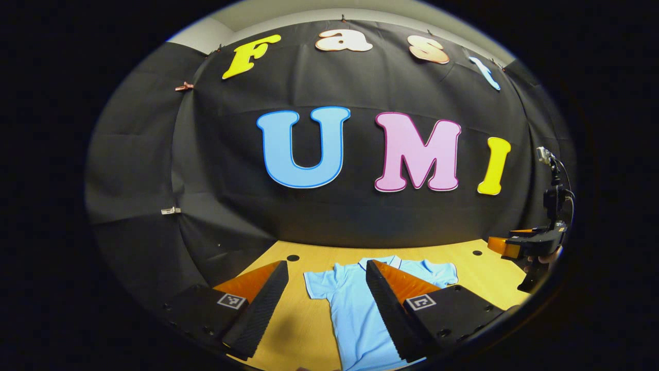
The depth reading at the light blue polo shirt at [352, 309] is 339 millimetres.
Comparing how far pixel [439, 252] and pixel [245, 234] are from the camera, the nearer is pixel [439, 252].
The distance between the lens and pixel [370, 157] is 537 millimetres.
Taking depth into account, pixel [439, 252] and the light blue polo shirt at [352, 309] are 498 millimetres apart.
